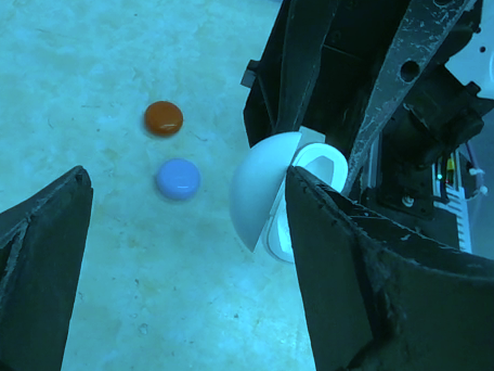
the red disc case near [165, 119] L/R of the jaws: left
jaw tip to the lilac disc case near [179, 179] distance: 32.5 cm
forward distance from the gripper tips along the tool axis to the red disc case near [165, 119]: 25.8 cm
